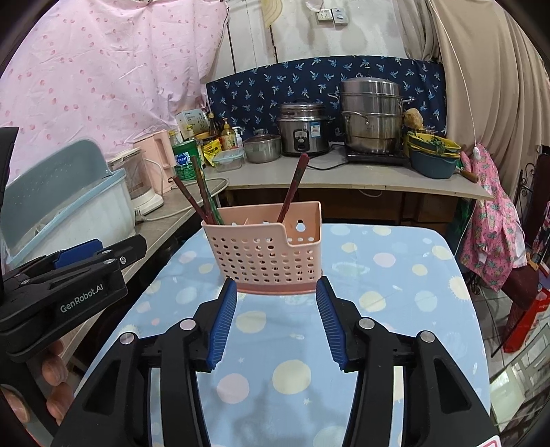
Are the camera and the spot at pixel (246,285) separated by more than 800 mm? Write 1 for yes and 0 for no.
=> 0
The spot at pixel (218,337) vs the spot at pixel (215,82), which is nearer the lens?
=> the spot at pixel (218,337)
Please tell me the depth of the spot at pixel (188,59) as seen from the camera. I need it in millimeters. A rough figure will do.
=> 816 mm
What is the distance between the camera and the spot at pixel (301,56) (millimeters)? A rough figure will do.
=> 947 mm
